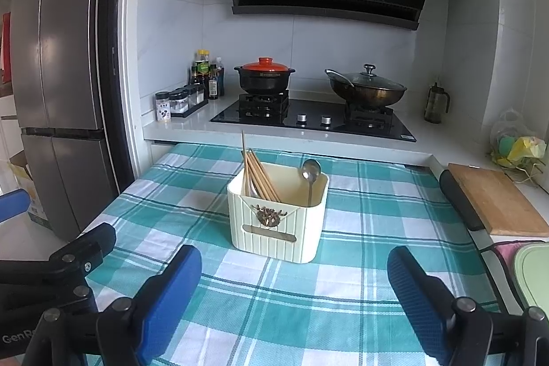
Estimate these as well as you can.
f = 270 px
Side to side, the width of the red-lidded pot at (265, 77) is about twenty centimetres.
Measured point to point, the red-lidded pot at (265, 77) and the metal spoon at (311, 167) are sixty-four centimetres apart.
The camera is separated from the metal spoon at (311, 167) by fifty-one centimetres.
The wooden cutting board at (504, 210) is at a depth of fifty centimetres.
